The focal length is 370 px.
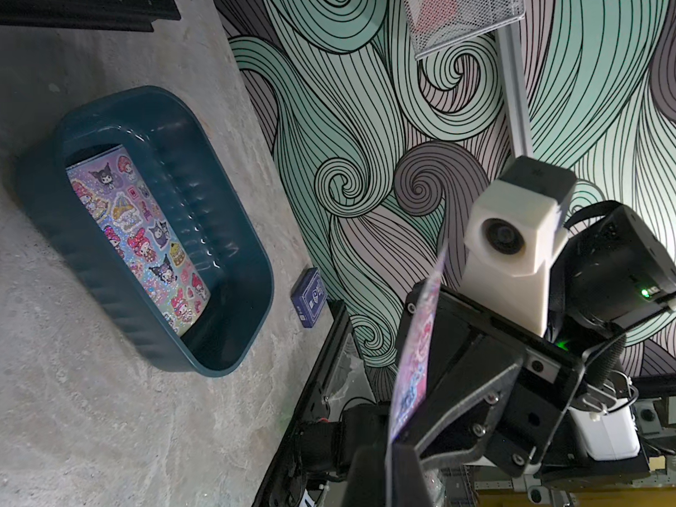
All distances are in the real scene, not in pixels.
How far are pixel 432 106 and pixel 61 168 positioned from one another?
0.524 metres

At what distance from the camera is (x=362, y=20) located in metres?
0.598

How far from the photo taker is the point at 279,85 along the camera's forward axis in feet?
2.216

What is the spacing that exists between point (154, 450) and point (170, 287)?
0.468 feet

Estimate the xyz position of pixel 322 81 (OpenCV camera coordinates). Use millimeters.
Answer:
(-24, -279, 656)

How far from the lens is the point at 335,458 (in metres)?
0.535

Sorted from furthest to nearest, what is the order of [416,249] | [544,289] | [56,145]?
1. [416,249]
2. [56,145]
3. [544,289]

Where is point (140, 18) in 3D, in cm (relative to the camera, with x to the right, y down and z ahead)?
(-19.4, -22.0, 40.0)

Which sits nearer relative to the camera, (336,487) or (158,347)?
(158,347)

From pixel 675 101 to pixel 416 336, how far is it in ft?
2.251

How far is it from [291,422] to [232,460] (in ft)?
0.430

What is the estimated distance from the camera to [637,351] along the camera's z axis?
69.6 cm

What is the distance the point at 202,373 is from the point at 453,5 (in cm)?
52.9

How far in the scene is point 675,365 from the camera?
27.01 inches

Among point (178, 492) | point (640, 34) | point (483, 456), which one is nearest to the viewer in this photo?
point (483, 456)

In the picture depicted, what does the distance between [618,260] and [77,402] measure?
1.323 feet

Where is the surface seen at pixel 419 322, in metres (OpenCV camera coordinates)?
(0.025, 0.020, 0.113)

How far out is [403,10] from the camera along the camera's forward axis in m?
0.577

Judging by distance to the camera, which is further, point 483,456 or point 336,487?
point 336,487

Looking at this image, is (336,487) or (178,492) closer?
(178,492)

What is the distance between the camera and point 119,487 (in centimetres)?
33.9

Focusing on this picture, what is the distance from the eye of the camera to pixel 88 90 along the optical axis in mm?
377

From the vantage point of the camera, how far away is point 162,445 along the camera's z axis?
381 mm
